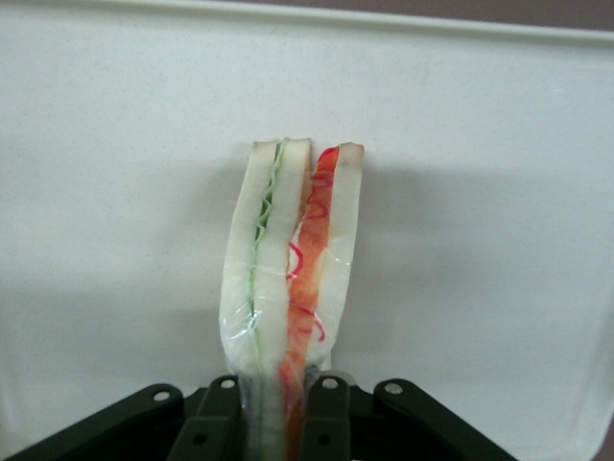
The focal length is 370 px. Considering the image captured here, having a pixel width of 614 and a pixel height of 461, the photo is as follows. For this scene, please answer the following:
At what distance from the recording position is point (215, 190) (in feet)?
0.604

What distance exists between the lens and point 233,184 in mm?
184

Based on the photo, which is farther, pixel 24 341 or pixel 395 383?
pixel 24 341

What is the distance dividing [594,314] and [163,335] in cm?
25.0

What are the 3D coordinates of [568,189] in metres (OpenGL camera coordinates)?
(0.135, 0.024, -0.193)

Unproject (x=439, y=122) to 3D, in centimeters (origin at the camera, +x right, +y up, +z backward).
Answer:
(6.3, 5.5, -18.0)

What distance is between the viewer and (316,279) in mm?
129

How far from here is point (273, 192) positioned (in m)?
0.152

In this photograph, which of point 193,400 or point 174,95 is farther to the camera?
point 174,95

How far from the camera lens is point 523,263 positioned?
20.5 centimetres

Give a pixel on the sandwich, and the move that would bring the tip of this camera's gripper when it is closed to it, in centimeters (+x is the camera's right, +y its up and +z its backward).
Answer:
[287, 279], offset (0.4, 3.7, 3.5)

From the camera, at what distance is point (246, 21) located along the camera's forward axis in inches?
6.39

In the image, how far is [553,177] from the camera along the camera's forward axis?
19.1 cm

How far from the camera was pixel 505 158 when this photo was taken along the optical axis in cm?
18.7

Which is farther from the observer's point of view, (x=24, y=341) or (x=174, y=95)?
(x=24, y=341)

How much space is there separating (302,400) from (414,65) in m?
0.150

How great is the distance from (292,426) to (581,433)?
0.243 m

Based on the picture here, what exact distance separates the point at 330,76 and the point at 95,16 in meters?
0.104
